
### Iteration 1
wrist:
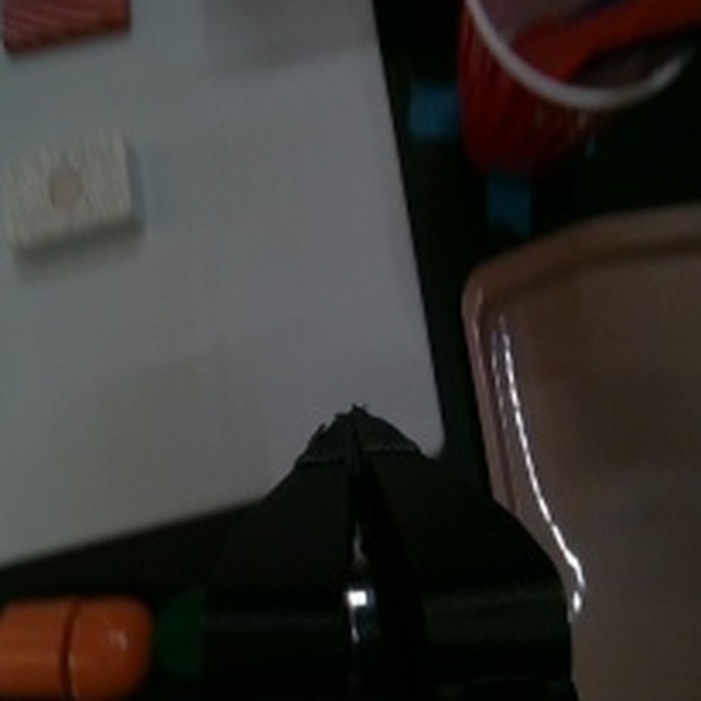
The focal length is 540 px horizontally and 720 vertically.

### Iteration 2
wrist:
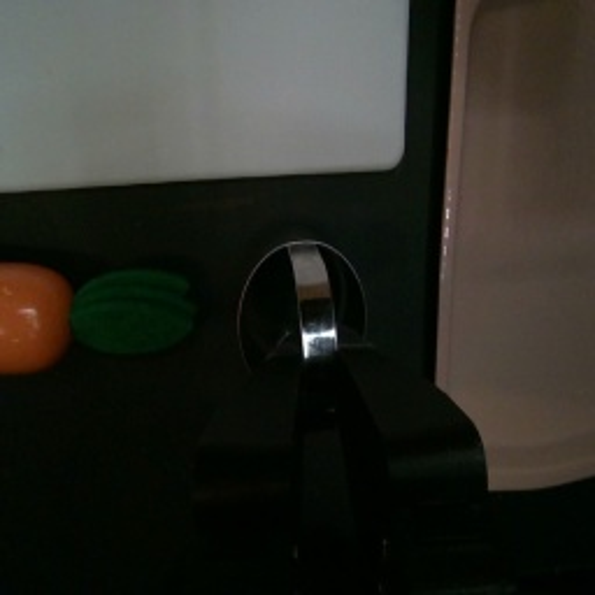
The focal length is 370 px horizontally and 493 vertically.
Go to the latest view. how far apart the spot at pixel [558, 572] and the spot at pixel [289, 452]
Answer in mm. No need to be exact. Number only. 283
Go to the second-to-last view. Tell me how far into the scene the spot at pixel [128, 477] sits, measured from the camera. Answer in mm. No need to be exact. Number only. 281
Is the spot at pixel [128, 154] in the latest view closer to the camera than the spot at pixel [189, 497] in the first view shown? yes
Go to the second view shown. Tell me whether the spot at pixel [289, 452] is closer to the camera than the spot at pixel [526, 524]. yes
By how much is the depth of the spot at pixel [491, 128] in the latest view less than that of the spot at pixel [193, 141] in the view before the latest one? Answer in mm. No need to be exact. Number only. 120
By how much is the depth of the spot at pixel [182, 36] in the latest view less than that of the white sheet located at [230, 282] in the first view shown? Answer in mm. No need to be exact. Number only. 136
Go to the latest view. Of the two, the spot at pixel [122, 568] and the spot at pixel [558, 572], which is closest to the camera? spot at pixel [122, 568]
